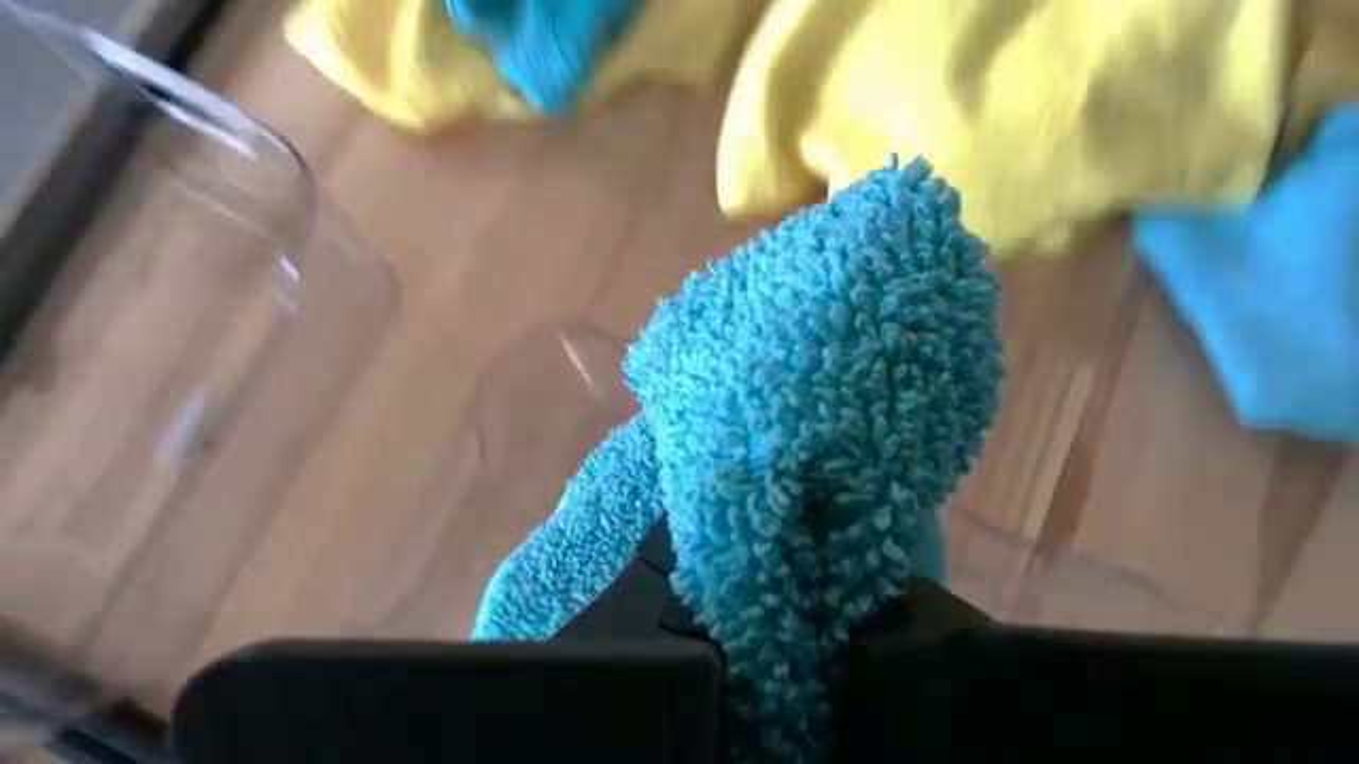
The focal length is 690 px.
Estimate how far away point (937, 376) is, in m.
0.073
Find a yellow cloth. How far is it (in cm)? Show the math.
Pixel: (1084, 107)
Edges: (723, 126), (1277, 126)
Apparent span = 1277 - 723 = 554 px
Actual span ≈ 24.2 cm
Depth = focal length × actual span / apparent span = 690 × 24.2 / 554 = 30.1 cm
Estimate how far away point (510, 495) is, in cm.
32.8
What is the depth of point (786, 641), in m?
0.061
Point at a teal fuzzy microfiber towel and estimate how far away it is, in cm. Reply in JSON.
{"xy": [814, 363], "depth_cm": 7.1}
